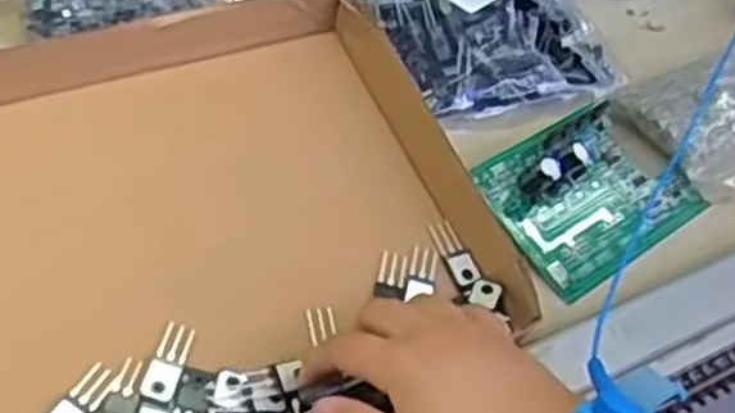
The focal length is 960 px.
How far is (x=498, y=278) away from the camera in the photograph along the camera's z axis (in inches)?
20.01

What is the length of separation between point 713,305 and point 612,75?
0.668 feet

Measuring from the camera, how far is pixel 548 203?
0.566m

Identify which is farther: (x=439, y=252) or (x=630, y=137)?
(x=630, y=137)

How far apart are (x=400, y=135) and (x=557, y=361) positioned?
160 millimetres

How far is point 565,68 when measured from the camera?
666mm

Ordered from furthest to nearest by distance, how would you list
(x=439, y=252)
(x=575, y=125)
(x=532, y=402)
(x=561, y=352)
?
(x=575, y=125)
(x=439, y=252)
(x=561, y=352)
(x=532, y=402)

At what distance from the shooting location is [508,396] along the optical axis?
39.7cm

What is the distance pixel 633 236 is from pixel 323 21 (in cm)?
22.5

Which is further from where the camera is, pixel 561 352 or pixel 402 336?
pixel 561 352

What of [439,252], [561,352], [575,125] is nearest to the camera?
[561,352]

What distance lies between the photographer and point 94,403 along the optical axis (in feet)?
1.432

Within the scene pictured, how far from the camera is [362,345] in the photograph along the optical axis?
431mm

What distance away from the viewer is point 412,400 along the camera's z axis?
0.399 metres

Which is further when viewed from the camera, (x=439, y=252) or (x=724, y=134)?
(x=724, y=134)

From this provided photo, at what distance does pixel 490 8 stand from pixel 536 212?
16.6cm

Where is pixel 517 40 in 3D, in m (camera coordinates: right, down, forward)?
(0.102, -0.113, 0.646)

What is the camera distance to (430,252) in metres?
0.521

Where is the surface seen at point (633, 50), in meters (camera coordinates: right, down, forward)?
(0.205, -0.120, 0.730)

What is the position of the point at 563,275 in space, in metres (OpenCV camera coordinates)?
(0.111, 0.039, 0.541)

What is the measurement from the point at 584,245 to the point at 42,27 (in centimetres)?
36.3

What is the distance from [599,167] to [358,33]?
17.1 cm

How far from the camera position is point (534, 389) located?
406 mm
